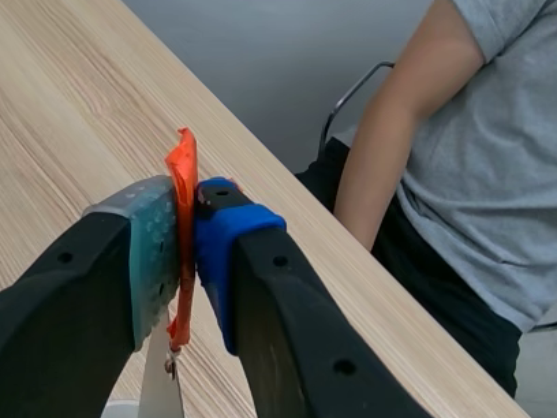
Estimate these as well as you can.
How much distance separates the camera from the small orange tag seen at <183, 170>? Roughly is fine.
Around 12 centimetres.
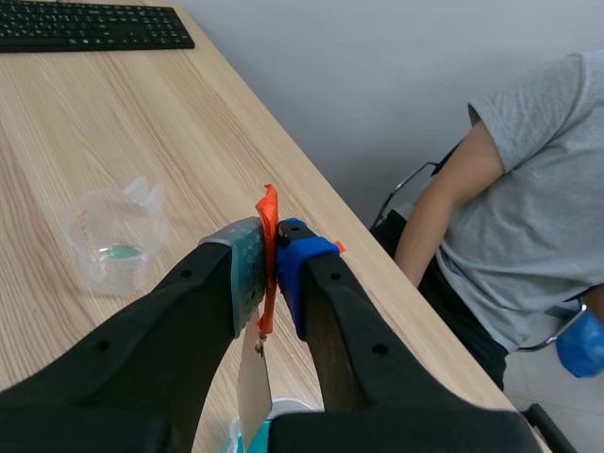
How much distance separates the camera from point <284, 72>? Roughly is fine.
Around 87 centimetres.
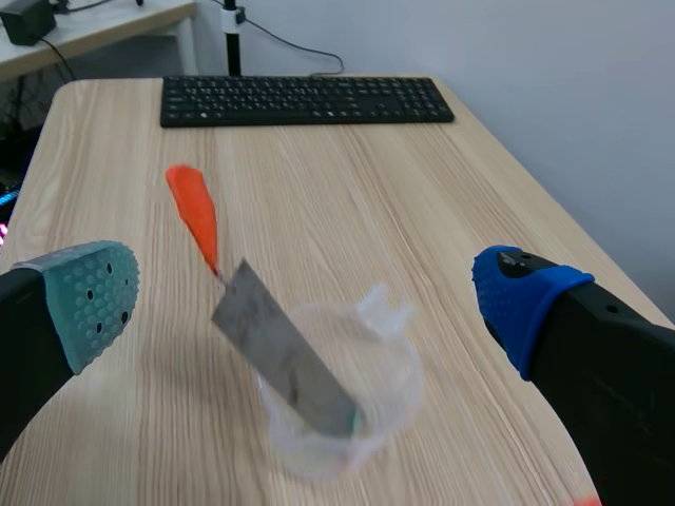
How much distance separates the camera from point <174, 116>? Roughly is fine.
Around 52 centimetres.
